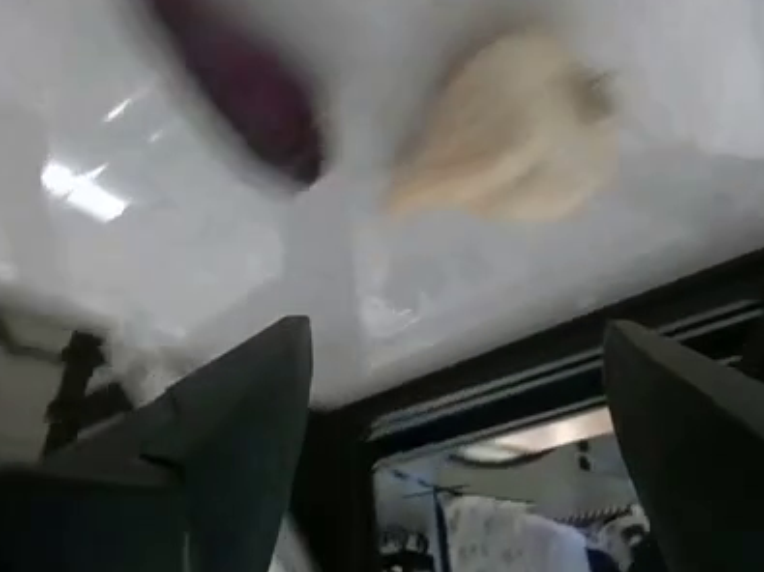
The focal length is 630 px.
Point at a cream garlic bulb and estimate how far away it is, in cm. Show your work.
Pixel: (509, 130)
Edges: (499, 219), (511, 34)
Span in pixels = √((511 − 499)² + (219 − 34)²) = 185 px
True span ≈ 3.9 cm
Depth = focal length × true span ÷ span in pixels = 630 × 3.9 ÷ 185 = 13.3 cm
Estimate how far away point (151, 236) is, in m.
0.193
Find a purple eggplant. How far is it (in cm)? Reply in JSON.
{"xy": [233, 66], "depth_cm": 13.0}
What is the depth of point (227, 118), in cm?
13.4
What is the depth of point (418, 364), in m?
0.283
